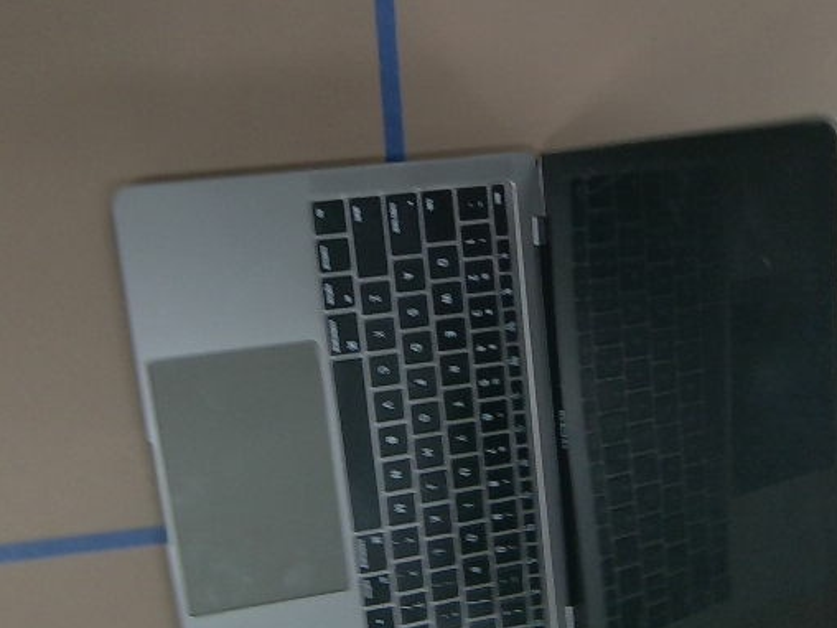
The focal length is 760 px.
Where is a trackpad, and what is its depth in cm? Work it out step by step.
Location: (243, 431)
Edge pixels: (231, 352), (271, 601)
Size in the image = sqrt((271 - 231)**2 + (601 - 352)**2) = 252 px
Actual size ~ 13.6 cm
Depth = focal length * actual size / size in the image = 760 * 13.6 / 252 = 41.0 cm
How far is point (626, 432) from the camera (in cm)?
37.2
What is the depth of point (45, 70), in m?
0.366
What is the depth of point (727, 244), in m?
0.277
